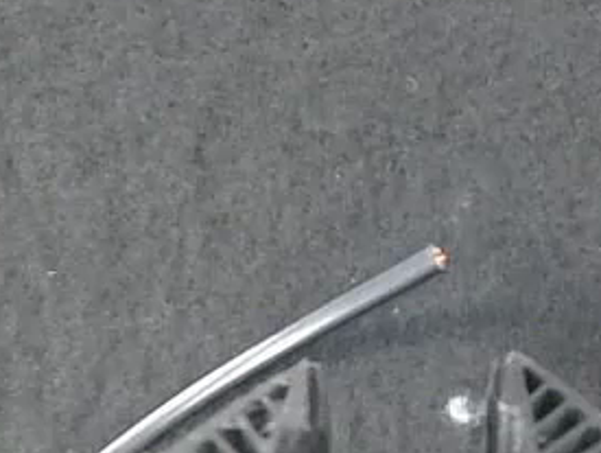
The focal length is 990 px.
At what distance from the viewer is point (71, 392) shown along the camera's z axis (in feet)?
0.642

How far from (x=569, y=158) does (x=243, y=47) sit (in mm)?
72

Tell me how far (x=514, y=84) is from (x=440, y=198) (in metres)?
0.027

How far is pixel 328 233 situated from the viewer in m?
0.192

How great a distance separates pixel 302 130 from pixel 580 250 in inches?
2.39

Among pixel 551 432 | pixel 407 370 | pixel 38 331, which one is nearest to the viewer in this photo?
pixel 551 432

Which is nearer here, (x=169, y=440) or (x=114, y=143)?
(x=169, y=440)

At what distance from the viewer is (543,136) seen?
187mm

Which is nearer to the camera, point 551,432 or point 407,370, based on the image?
point 551,432

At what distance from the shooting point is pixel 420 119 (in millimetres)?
195

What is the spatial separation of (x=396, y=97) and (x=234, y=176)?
36 millimetres

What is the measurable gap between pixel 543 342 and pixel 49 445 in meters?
0.095

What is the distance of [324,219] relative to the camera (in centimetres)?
19.3

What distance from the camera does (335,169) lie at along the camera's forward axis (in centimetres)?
19.7

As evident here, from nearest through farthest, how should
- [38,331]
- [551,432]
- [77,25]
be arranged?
1. [551,432]
2. [38,331]
3. [77,25]

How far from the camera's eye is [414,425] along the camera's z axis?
0.175 metres

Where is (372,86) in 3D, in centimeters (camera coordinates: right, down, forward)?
(1.5, -2.8, 20.1)

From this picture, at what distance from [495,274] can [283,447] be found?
7.8cm

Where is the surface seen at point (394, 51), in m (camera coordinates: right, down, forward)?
(0.019, -0.036, 0.202)

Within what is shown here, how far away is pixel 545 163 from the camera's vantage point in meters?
0.186

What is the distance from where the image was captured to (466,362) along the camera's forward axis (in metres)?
0.176

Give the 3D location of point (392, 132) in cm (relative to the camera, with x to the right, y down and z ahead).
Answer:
(1.8, -1.9, 19.6)

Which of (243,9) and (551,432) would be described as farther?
(243,9)
